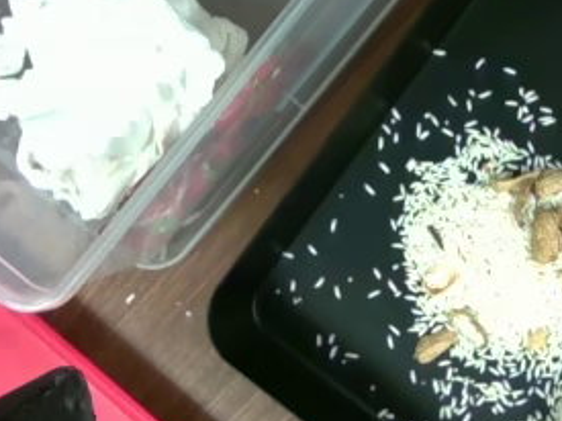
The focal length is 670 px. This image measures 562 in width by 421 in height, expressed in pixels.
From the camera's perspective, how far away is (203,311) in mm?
360

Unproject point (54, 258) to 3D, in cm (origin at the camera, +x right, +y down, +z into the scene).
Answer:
(-9.7, 2.0, 31.7)

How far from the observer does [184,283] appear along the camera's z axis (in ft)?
1.188

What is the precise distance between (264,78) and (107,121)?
0.094 metres

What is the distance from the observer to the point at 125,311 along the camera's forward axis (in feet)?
1.214

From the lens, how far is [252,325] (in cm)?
34.8

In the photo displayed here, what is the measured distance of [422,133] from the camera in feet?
1.073

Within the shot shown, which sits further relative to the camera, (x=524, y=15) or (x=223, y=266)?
(x=223, y=266)

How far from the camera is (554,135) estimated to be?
12.21 inches

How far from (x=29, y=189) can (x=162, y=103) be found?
0.086 meters

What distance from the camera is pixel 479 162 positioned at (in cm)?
32.0

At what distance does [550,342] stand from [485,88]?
0.425 feet

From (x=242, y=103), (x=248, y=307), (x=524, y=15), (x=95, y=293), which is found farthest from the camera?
(x=95, y=293)

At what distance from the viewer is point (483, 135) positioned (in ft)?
1.047

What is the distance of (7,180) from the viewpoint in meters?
0.360

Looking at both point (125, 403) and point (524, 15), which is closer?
point (524, 15)

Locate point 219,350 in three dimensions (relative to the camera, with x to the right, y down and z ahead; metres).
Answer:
(-0.026, 0.063, 0.316)

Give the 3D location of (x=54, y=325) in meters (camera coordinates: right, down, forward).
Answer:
(-0.115, 0.059, 0.380)

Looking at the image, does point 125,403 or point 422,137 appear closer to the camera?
point 422,137

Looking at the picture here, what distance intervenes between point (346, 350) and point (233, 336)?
5.6cm

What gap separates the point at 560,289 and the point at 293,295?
0.134 meters

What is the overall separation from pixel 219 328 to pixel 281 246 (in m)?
0.050

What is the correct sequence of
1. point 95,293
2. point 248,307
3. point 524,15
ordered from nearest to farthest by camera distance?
point 524,15 → point 248,307 → point 95,293
